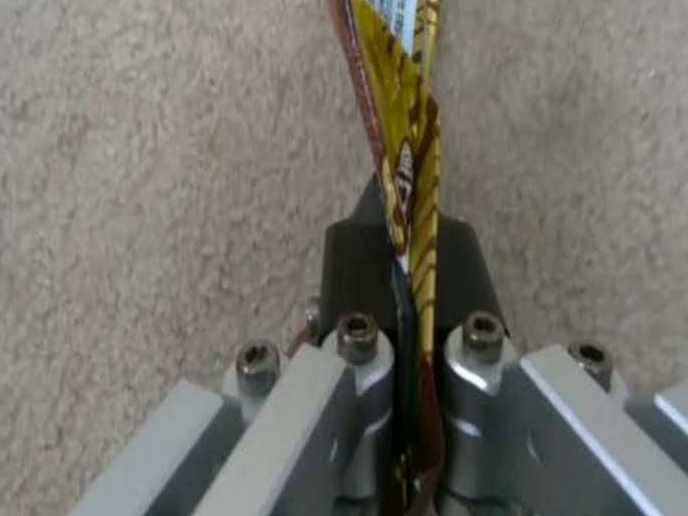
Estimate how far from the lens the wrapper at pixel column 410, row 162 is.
11.0 cm, roughly.
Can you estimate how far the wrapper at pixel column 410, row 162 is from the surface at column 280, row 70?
4.5 cm or so.
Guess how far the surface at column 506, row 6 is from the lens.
Estimated at 13.1 cm.
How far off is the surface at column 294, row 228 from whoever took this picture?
12.2 cm.
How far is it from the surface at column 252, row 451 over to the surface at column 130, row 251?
Approximately 7.3 cm.
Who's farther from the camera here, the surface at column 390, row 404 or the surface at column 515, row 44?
The surface at column 515, row 44 is the more distant one.
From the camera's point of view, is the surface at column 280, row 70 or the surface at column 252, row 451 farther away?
I think the surface at column 280, row 70.
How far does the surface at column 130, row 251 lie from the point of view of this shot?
It's roughly 12.4 cm from the lens.
